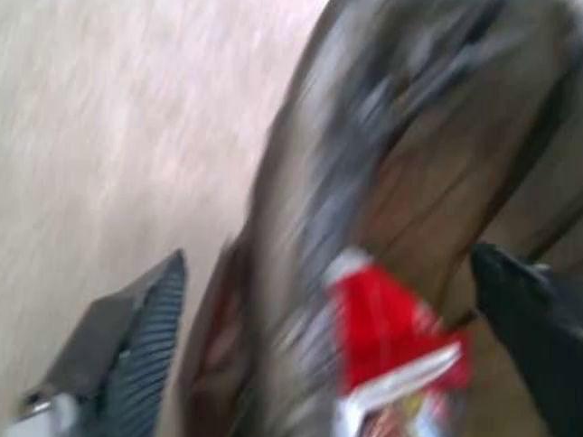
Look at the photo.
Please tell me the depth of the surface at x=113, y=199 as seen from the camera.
The depth is 14.1 in.
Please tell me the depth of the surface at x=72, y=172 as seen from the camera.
The depth is 13.8 in.
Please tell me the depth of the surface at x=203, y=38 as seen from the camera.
The depth is 17.5 in.
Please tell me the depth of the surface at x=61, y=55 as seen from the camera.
The depth is 14.8 in.
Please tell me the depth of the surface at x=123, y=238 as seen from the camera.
The depth is 13.9 in.
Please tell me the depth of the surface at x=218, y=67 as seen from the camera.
The depth is 17.4 in.
